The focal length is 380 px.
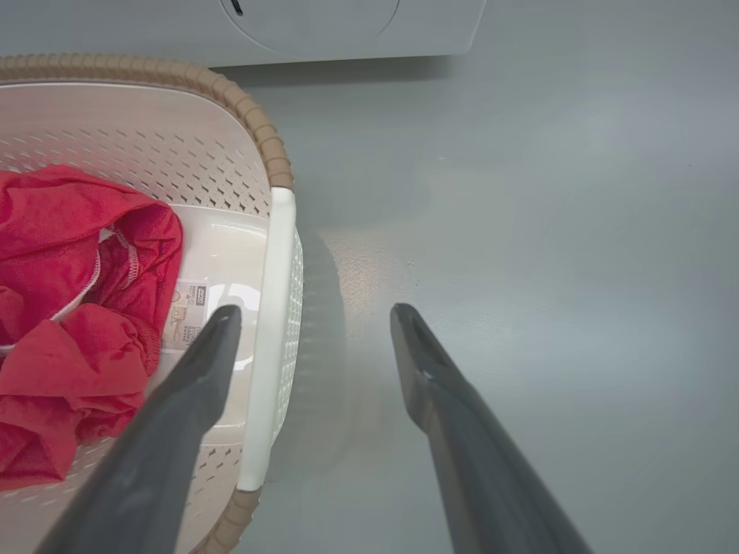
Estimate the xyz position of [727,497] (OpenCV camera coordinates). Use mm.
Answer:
(237, 145, 251)

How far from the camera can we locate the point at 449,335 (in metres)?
0.29

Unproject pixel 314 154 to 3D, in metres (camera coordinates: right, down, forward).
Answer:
(-0.047, -0.103, 0.323)

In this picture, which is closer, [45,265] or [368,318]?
[45,265]

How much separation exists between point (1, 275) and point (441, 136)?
0.32 metres

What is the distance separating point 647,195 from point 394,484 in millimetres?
279

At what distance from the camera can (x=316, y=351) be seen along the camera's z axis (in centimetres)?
28.2

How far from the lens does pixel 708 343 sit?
10.81 inches

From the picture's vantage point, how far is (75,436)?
19.5 centimetres

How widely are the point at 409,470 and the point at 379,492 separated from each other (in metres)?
0.03

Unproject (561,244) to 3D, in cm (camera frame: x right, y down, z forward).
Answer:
(14.1, -2.4, 29.7)

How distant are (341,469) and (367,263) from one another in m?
0.15

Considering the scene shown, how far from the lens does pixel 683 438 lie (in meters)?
0.26

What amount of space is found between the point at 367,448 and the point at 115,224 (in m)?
0.23

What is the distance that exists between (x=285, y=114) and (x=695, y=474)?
15.92 inches

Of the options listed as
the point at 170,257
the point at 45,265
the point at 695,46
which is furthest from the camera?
the point at 695,46

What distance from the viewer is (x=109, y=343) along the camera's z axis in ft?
0.67

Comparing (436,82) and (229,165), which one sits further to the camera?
(436,82)

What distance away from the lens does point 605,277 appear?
29.0 cm

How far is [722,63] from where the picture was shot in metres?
0.32

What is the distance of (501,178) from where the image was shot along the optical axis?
0.31 m

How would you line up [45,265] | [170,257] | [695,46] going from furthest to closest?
[695,46] > [170,257] > [45,265]

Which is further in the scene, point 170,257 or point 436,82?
point 436,82
